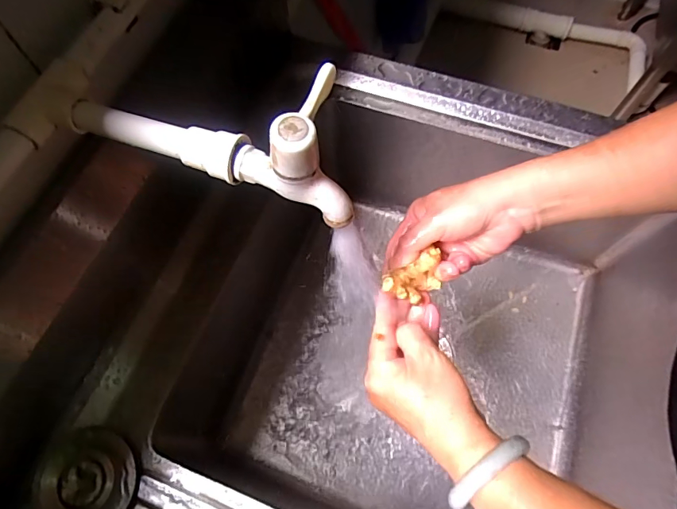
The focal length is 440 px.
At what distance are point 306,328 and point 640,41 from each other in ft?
6.622

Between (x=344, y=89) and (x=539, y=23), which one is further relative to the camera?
(x=539, y=23)

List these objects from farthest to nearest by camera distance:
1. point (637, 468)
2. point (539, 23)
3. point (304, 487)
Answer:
point (539, 23) → point (304, 487) → point (637, 468)

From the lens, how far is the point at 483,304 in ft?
2.299

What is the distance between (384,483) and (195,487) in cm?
29.5

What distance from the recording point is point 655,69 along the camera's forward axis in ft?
4.516

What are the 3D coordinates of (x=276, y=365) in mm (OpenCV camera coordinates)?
(-93, 167, 671)

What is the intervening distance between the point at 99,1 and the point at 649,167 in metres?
0.439

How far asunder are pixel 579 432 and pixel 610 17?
229.4 cm

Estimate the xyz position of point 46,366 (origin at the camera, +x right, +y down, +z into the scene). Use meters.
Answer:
(-0.256, 0.098, 0.386)

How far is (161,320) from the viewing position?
458mm

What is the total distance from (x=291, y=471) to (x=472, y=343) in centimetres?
31.8

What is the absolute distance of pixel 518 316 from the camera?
2.292 feet

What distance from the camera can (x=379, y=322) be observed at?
0.371 metres

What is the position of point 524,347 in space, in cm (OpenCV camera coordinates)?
(28.0, 14.1, 67.7)

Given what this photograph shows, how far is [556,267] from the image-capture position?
0.720 metres

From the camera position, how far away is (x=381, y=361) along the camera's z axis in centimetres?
34.5

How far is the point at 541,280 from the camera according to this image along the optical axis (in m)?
0.717

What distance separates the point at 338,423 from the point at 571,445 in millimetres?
315

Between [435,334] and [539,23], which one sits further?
[539,23]

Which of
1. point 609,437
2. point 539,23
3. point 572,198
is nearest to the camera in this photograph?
point 572,198

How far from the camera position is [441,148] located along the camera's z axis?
0.598 meters
